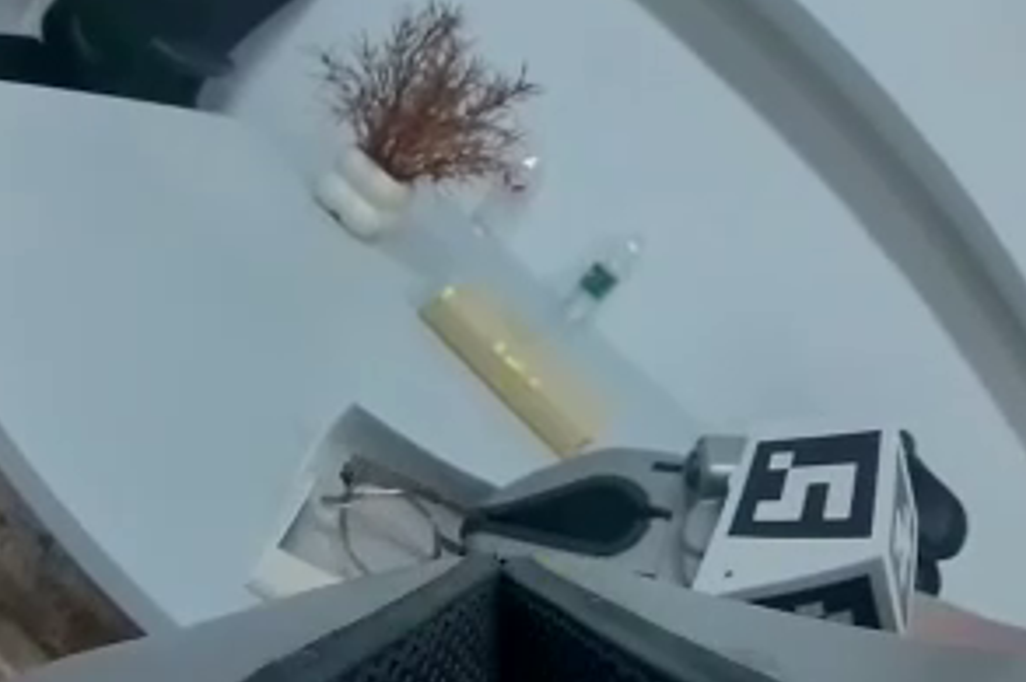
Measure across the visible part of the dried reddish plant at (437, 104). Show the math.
Physical size ≈ 19.3 cm
Edges: (396, 21), (476, 181)
Size in the image = √((476 - 396)² + (181 - 21)²) = 179 px
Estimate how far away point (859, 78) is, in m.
0.815
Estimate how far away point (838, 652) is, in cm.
6.1
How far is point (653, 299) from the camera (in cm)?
108.6
